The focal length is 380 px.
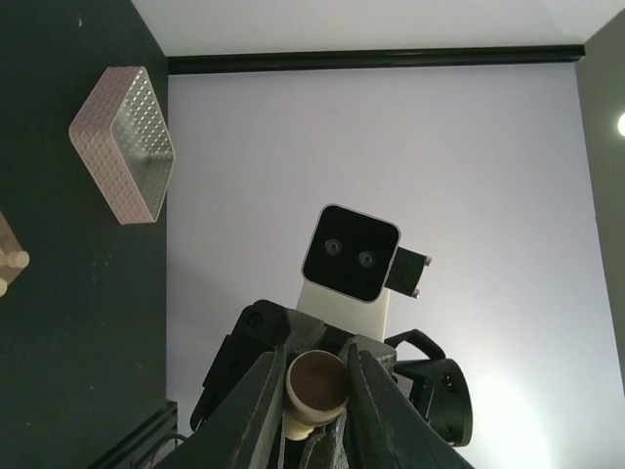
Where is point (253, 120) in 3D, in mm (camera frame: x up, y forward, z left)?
(260, 857, 136)

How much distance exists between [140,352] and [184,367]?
6.88 inches

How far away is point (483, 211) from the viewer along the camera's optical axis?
83.8cm

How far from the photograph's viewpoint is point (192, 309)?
0.79 meters

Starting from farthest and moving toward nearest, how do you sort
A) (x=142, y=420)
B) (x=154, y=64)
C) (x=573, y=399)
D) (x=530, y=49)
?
1. (x=530, y=49)
2. (x=573, y=399)
3. (x=154, y=64)
4. (x=142, y=420)

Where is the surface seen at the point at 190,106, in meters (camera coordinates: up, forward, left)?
(0.293, 0.856, 0.277)

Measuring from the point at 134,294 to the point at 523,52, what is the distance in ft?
3.12

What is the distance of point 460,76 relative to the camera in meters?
0.88

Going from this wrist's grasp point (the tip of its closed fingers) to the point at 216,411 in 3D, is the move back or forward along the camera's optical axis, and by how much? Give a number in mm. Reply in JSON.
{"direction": "back", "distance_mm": 35}

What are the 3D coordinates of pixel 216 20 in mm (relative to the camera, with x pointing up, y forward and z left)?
(425, 744, 192)

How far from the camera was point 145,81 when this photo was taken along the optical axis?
22.49 inches

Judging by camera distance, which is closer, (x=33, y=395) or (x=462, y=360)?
(x=33, y=395)

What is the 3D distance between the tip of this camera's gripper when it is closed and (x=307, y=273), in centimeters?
9.9

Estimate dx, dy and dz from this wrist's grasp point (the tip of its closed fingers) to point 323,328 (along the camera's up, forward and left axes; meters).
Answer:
(-0.009, 0.081, -0.004)

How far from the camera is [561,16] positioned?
767 mm

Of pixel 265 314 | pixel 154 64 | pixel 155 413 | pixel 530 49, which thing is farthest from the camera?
pixel 530 49

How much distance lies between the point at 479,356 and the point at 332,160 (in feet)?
1.71

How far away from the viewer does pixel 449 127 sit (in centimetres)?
86.3

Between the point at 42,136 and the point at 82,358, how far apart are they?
0.857 ft

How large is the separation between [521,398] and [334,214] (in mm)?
806

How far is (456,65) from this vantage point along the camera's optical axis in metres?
0.88

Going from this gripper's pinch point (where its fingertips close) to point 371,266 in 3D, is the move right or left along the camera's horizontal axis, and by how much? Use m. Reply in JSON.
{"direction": "right", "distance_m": 0.028}

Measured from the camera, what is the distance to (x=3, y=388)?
0.34 meters

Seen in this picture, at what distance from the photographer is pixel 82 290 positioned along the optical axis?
468 mm

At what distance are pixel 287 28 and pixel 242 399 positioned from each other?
844 millimetres

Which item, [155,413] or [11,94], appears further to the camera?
[155,413]

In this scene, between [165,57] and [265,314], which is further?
[165,57]
